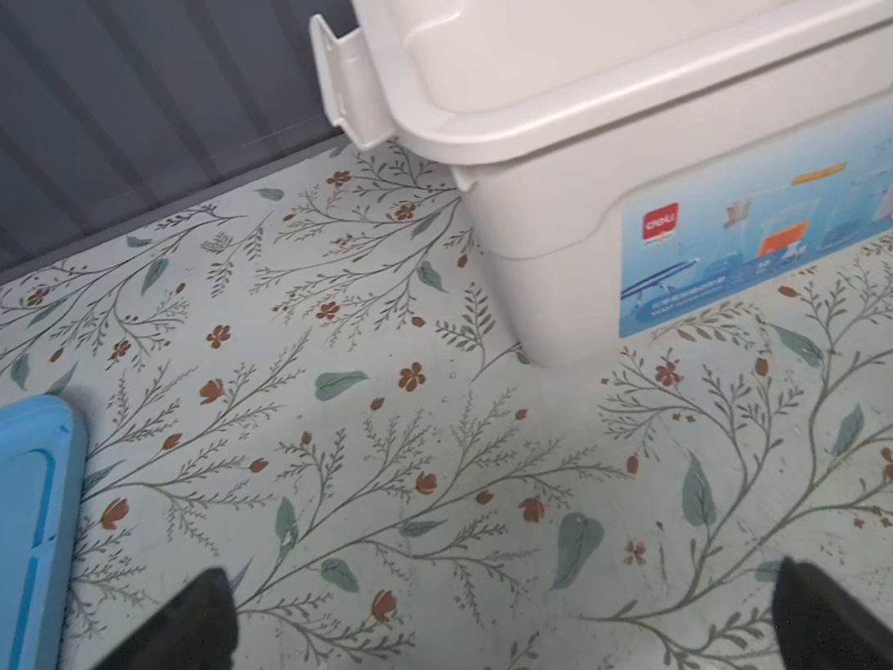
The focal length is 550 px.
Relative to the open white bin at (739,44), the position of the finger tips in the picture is lower.
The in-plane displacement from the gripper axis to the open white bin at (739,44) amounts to 70 mm to the right and 73 mm up.
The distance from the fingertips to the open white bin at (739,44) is 150 mm.
